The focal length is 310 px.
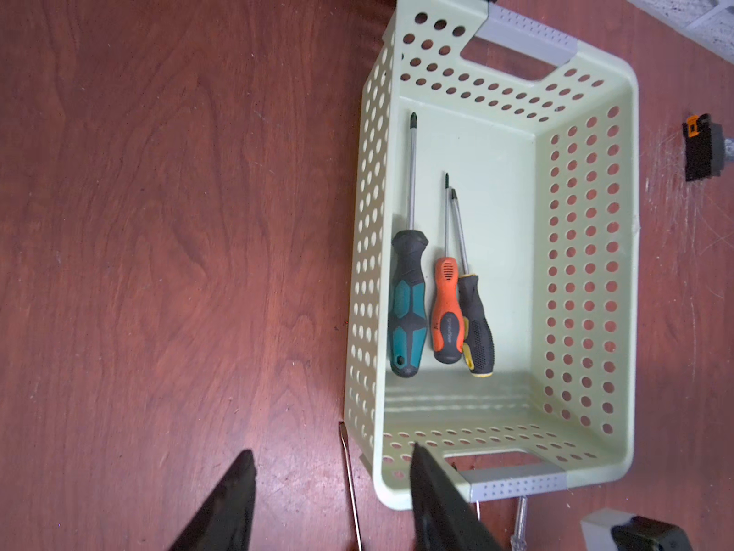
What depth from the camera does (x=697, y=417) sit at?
0.412 m

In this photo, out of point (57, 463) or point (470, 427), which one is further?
point (470, 427)

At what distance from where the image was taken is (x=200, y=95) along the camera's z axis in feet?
0.731

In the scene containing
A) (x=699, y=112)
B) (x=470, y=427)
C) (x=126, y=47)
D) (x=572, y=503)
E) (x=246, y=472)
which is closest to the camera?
(x=246, y=472)

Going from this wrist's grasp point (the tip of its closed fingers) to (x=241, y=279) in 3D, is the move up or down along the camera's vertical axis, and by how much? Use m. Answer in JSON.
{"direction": "up", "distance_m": 0.048}

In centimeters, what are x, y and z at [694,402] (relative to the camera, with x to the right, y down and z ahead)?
(39.3, 14.3, 41.1)

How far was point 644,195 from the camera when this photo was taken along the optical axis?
40.2 centimetres

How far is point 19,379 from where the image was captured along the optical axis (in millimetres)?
175

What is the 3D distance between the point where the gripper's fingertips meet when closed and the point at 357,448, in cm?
18.0

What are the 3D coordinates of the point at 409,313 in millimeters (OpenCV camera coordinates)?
(31, 28, 242)

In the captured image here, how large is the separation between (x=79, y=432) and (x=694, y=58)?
767mm

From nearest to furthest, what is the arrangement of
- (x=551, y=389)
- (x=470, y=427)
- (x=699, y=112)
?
(x=470, y=427), (x=551, y=389), (x=699, y=112)

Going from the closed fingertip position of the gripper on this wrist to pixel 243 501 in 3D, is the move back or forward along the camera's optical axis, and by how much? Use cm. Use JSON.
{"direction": "back", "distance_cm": 2.0}

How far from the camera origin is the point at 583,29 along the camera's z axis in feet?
1.248

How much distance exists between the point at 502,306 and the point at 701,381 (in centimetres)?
31.2

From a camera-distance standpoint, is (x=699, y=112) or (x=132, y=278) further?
(x=699, y=112)

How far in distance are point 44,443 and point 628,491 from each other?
54.0 cm

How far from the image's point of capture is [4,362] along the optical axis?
173 mm

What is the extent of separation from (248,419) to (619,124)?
36.8 centimetres

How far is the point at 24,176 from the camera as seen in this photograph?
0.594 ft

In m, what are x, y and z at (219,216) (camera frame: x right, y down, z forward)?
(-0.113, -0.042, 0.224)

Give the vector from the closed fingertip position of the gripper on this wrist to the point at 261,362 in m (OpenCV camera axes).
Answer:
(-0.072, 0.011, 0.135)

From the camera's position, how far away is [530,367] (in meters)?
0.321

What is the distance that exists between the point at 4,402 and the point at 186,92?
0.228 metres

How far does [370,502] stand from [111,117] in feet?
1.112

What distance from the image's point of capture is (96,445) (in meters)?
0.188

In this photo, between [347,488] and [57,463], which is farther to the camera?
[347,488]
